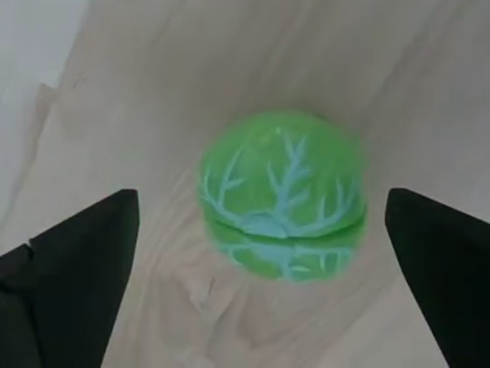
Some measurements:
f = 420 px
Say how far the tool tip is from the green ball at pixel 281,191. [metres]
About 0.007 m
